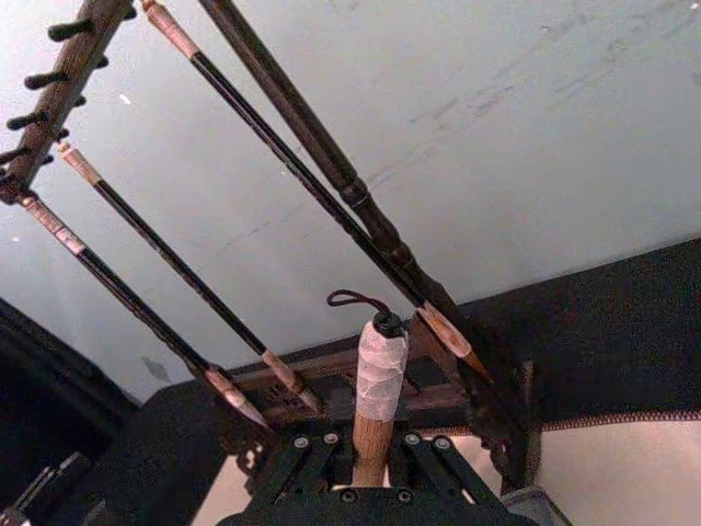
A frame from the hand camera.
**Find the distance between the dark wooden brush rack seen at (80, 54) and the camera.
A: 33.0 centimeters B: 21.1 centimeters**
B

